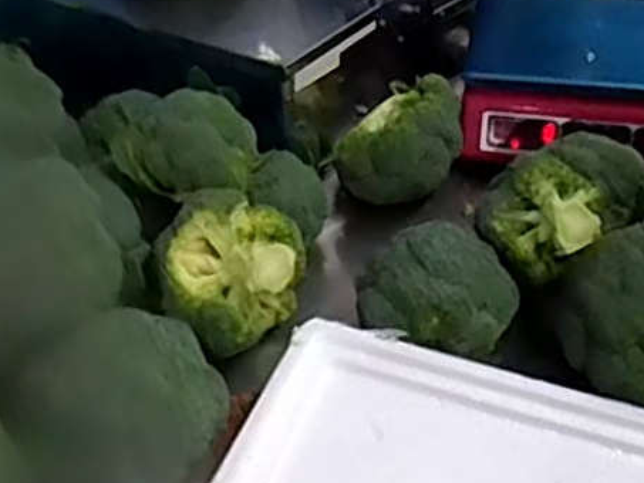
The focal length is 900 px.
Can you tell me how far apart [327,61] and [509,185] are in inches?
10.39

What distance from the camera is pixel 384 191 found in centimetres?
87.6

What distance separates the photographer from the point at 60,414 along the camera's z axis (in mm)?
606

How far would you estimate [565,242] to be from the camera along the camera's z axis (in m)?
0.710

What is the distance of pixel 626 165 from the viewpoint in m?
0.778

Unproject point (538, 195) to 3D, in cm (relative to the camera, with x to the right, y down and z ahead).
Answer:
(17.7, -3.8, 72.4)

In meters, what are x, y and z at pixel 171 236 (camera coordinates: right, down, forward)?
(-0.119, -0.004, 0.717)

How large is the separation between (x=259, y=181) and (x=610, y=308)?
33.0 centimetres

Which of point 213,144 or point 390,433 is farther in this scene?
point 213,144

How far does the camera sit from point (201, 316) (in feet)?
2.348

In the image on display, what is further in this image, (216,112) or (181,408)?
(216,112)

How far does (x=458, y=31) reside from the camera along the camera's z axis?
119.2 cm

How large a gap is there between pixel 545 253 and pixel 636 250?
82 millimetres

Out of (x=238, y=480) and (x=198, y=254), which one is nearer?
(x=238, y=480)

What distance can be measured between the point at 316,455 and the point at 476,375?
13.5 cm

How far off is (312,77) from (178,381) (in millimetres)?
375

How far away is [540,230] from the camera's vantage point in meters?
0.721

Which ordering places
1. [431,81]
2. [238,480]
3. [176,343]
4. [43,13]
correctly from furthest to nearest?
[43,13] > [431,81] > [176,343] > [238,480]

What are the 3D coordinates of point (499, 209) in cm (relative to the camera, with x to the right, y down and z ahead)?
(14.7, -2.6, 73.3)

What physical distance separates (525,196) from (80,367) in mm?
368

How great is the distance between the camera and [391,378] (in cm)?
65.6

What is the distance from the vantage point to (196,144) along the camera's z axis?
739mm

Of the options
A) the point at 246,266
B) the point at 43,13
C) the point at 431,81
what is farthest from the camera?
the point at 43,13
